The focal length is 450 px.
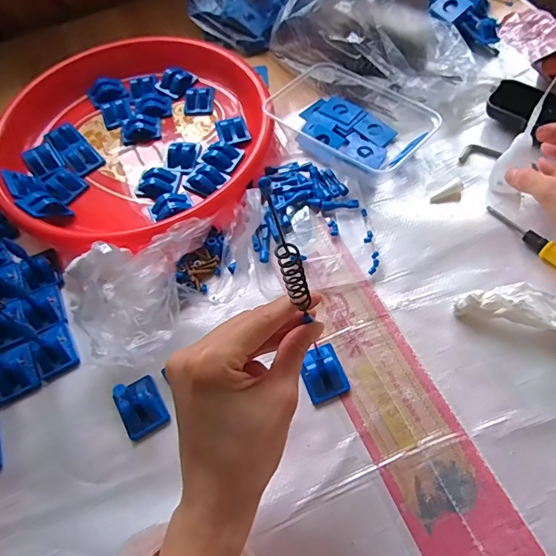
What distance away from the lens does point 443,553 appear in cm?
29.6

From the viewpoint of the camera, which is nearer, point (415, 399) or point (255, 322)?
point (255, 322)

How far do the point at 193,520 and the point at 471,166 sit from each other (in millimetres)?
422

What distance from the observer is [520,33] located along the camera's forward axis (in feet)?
1.843

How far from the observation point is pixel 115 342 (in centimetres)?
38.0

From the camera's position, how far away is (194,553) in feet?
0.766

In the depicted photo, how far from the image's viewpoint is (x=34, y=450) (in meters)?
0.376

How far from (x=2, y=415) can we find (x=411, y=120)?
490 mm

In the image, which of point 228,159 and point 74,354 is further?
point 228,159

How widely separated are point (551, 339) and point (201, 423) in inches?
11.78

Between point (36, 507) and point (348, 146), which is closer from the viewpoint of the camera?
point (36, 507)

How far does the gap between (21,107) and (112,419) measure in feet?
1.238

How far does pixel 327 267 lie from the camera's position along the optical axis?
42.5 centimetres

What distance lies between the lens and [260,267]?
43.4cm

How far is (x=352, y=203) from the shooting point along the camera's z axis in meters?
0.447

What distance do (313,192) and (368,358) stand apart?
18.3 cm

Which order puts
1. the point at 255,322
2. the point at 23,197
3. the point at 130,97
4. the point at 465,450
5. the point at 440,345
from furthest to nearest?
the point at 130,97, the point at 23,197, the point at 440,345, the point at 465,450, the point at 255,322

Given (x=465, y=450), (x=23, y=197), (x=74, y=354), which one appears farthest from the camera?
(x=23, y=197)

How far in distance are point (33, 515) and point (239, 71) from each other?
1.575ft

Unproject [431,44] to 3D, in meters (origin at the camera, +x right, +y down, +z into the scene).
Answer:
(0.182, -0.275, 0.526)

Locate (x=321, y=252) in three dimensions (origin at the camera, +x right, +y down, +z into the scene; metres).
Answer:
(0.043, -0.024, 0.433)

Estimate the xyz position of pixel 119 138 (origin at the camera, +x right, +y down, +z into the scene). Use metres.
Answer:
(-0.182, -0.162, 0.546)

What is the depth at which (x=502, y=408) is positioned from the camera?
1.114ft
